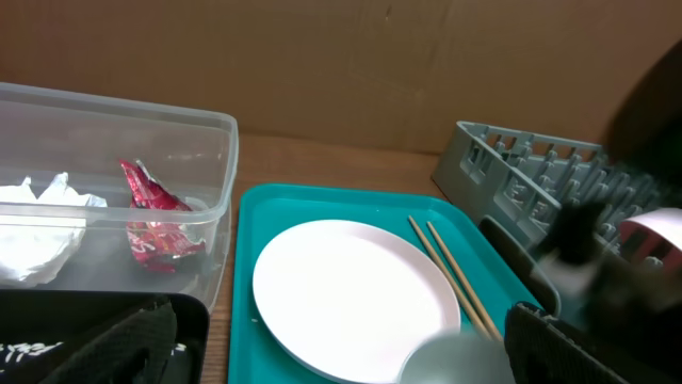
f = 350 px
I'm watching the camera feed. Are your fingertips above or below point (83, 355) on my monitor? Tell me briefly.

In the picture, the fingertips are above point (83, 355).

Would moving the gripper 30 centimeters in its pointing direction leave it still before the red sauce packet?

No

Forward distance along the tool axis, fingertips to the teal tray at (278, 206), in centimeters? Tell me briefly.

Roughly 30.1 centimeters ahead of the tips.

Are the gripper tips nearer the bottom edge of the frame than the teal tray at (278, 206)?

Yes.

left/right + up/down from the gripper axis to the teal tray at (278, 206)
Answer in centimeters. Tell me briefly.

Go 7.7 centimeters to the left and 12.8 centimeters down.

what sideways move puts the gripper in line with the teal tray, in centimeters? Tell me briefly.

For the teal tray: 7.7 centimeters to the left.

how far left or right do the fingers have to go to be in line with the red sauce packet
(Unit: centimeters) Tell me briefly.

About 11.4 centimeters to the left.

